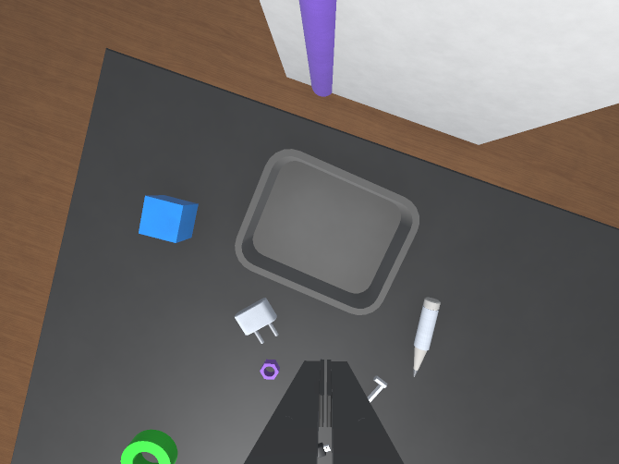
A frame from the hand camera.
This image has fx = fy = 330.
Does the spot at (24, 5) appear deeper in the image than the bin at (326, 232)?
Yes
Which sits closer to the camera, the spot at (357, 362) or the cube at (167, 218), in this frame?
The cube at (167, 218)
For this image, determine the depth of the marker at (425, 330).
About 35.7 centimetres
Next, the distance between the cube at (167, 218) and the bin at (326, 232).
About 16.4 centimetres
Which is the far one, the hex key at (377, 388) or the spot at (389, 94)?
The spot at (389, 94)
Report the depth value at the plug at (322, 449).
About 39.1 centimetres
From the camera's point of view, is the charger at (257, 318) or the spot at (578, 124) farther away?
The spot at (578, 124)
